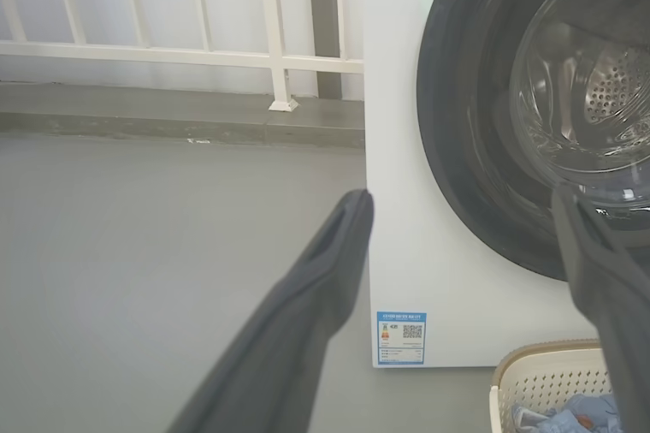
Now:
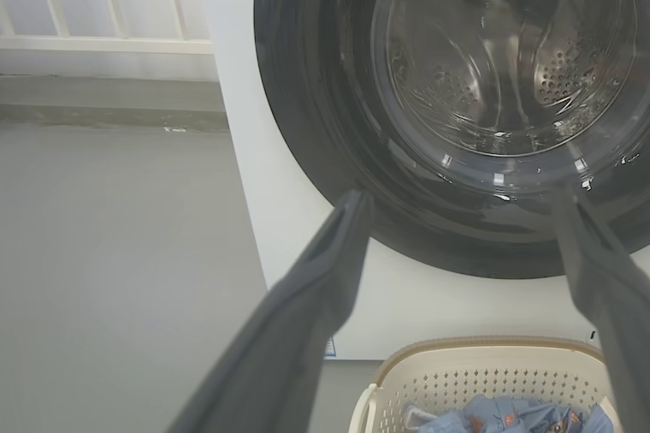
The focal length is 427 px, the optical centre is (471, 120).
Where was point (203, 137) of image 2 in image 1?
[229, 149]
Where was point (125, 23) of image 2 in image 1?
[148, 32]
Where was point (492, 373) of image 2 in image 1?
[584, 374]
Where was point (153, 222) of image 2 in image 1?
[197, 236]
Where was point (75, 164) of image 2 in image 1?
[98, 177]
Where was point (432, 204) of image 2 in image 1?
[547, 218]
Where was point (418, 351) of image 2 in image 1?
[526, 354]
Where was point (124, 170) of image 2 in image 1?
[153, 183]
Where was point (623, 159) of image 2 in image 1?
out of view
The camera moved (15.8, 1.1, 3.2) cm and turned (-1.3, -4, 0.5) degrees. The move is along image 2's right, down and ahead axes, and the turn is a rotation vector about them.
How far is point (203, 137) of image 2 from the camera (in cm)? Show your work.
In image 1: (229, 149)
Lens distortion: small
Without the rotation = (229, 149) rotated by (1.3, 4, -0.5) degrees = (267, 140)
Parallax in x = 267 - 203 = 64 px
Pixels from centre = 267 - 471 = -204 px
Depth = (focal length × move right - pixels from centre × move ahead) / parallax = (427 × 15.8 - (-204) × 3.2) / 64 = (6746.6 - (-652.8)) / 64 = 7399.4 / 64 = 115.6 cm
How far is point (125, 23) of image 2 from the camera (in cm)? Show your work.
In image 1: (148, 32)
Lens distortion: too large to triangulate
Depth ≈ 111.7 cm
